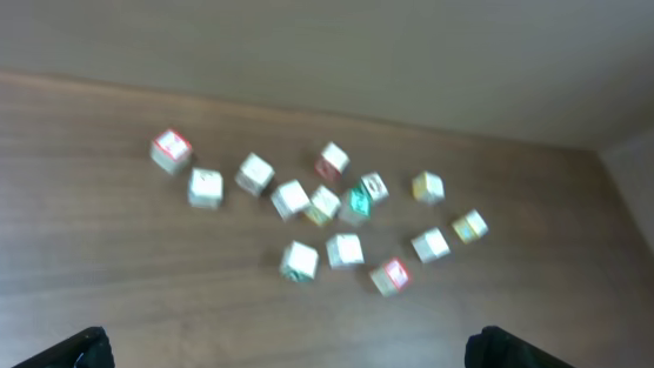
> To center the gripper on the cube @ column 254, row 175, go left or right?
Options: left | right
left
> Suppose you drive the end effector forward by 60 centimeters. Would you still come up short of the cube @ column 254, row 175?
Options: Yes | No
No
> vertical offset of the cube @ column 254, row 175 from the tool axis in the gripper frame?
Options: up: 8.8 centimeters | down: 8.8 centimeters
down: 8.8 centimeters
